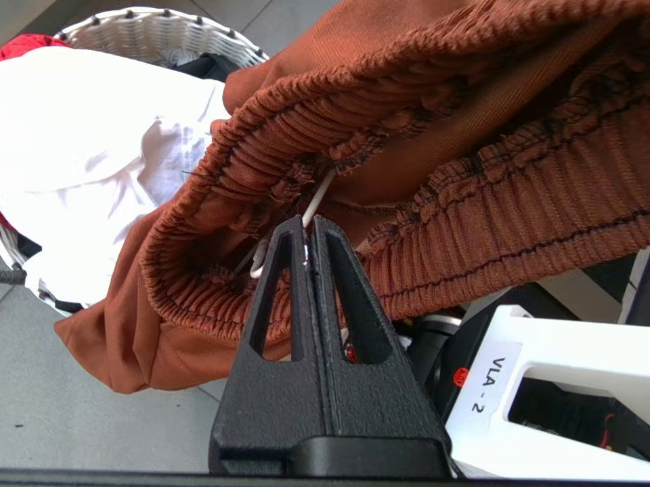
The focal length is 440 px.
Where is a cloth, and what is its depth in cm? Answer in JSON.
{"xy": [103, 137], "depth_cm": 39.3}
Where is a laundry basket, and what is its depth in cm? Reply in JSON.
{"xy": [133, 32], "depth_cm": 47.6}
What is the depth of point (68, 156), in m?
0.39
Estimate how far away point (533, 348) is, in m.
0.40
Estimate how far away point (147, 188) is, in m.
0.42
